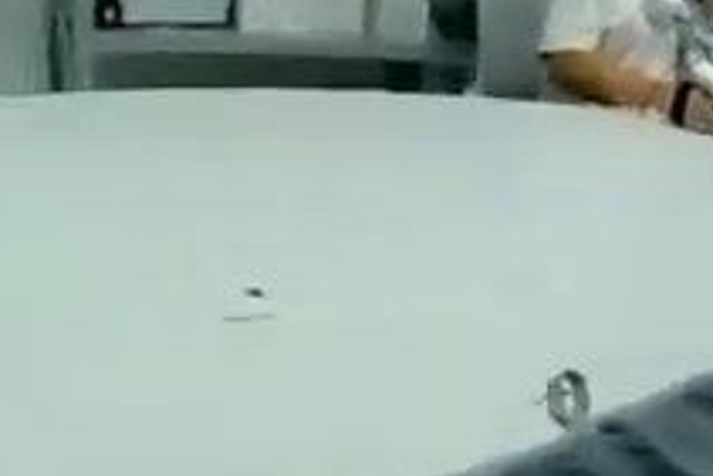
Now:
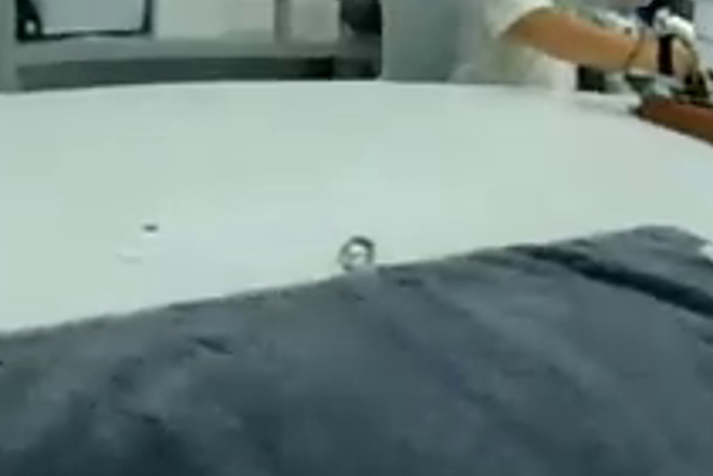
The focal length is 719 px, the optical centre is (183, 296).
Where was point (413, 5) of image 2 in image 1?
[509, 13]
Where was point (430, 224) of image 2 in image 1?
[572, 302]
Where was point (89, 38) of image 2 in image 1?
[170, 29]
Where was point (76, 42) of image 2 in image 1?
[155, 32]
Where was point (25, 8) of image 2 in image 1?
out of view
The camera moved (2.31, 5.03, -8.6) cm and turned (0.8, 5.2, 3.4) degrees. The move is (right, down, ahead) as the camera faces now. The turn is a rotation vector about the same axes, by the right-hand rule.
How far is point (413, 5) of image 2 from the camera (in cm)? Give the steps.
In image 1: (509, 13)
Lens distortion: too large to triangulate
Depth by eye ~ 172.5 cm
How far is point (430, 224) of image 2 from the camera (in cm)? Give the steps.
In image 1: (572, 302)
Lens distortion: too large to triangulate
Depth by eye ~ 51.4 cm
